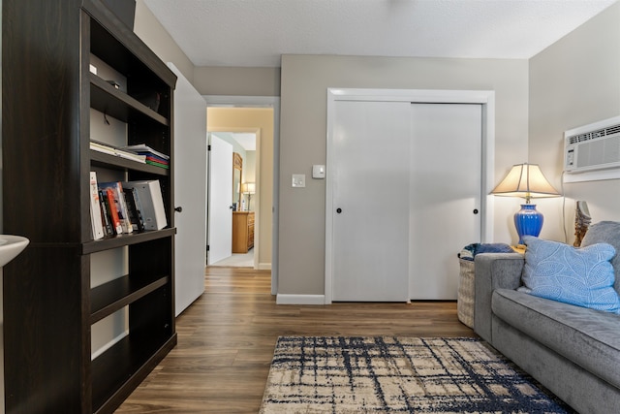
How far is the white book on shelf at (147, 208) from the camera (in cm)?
164.8
